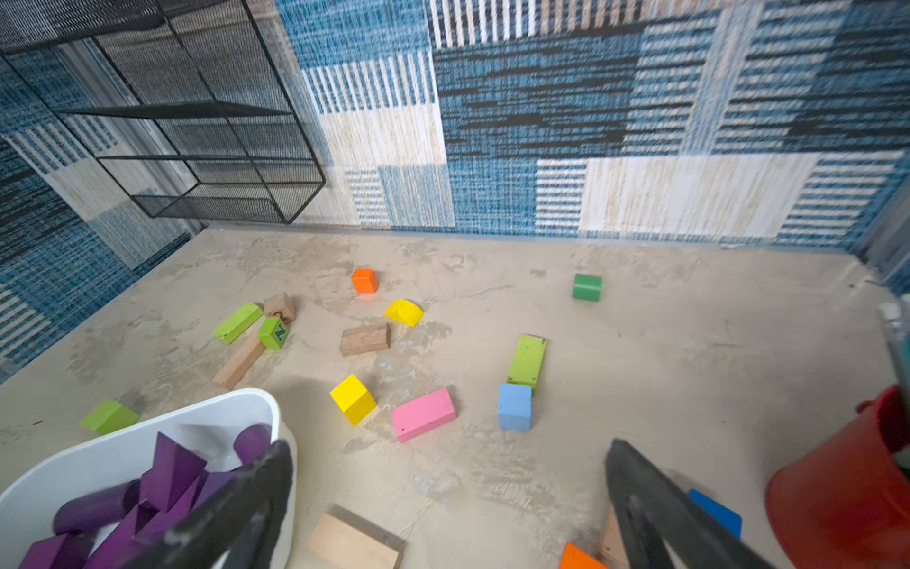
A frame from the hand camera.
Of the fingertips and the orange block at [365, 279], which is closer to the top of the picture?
The orange block at [365, 279].
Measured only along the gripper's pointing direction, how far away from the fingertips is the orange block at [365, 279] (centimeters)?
35.7 centimeters.
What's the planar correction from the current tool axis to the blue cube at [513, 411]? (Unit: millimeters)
Right 57 millimeters, down 143 millimeters.
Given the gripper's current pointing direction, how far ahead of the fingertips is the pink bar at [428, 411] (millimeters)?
172 millimeters.
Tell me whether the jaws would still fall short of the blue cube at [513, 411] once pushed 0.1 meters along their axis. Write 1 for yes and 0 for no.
1
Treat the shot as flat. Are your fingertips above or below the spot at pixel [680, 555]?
Above.
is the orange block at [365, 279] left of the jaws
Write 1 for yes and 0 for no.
1
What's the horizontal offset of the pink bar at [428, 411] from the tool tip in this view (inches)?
Left 0.9 inches.
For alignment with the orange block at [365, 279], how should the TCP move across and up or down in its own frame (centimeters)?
Left 12.7 centimeters, down 11.8 centimeters.
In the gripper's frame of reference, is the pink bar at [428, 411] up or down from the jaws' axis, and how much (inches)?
Down 6.5 inches.
